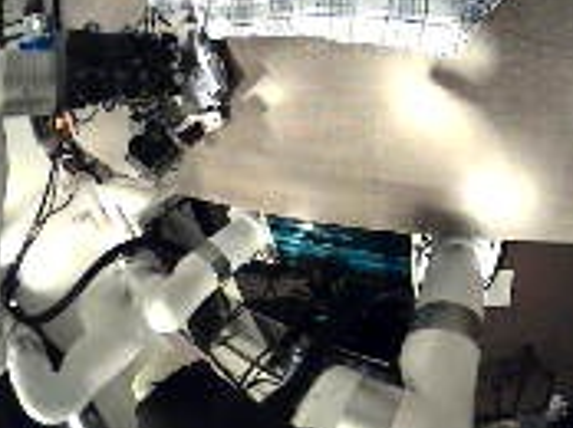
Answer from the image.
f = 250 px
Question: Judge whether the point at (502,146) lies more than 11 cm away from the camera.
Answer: yes

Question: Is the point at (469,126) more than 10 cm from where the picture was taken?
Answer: yes

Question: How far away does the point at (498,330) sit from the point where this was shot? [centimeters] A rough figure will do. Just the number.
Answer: 111

